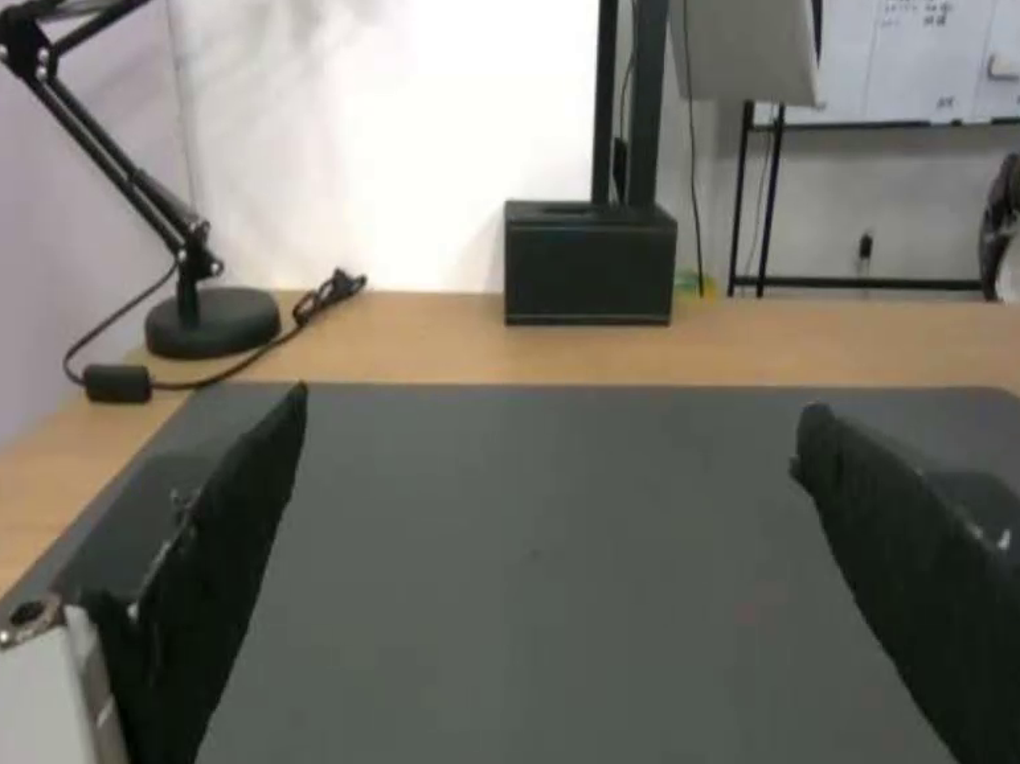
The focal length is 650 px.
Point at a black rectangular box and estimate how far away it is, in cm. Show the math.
Position in the image: (588, 262)
Edge pixels: (504, 263), (674, 263)
Span in pixels = 674 − 504 = 170 px
Physical span ≈ 19.9 cm
Depth = focal length × physical span / span in pixels = 650 × 19.9 / 170 = 76.1 cm
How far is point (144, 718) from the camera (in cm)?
7.9
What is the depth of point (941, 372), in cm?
66.6
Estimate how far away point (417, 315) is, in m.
0.820
